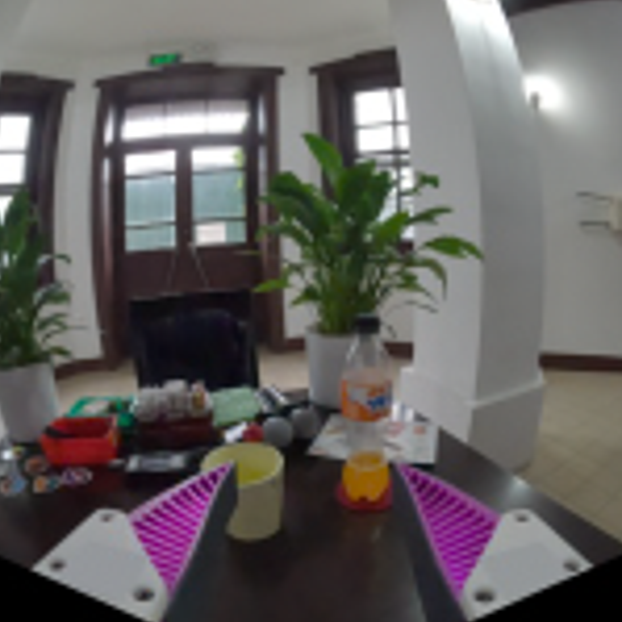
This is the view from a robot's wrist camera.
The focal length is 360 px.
Operator: Tell me the distance from the camera to the pale yellow cup at (x=256, y=494).
1: 0.35 m
2: 1.07 m
3: 0.61 m
Robot: 1
Operator: Tell me the distance from the camera to the dark table at (x=311, y=590).
1: 0.45 m
2: 0.28 m
3: 0.18 m
4: 0.11 m
Robot: 2
Operator: Tell me the distance from the camera to the orange bottle at (x=365, y=469).
1: 0.43 m
2: 0.21 m
Robot: 1
Operator: Tell me the distance from the camera to the big green plant at (x=2, y=277).
1: 0.09 m
2: 0.49 m
3: 0.28 m
4: 0.16 m
Robot: 2
Operator: Tell me the distance from the camera to the point at (x=194, y=444).
1: 0.58 m
2: 1.11 m
Robot: 1
Operator: Tell me the distance from the camera to the brown doors at (x=185, y=202).
1: 7.38 m
2: 5.14 m
3: 10.58 m
4: 3.58 m
Robot: 4
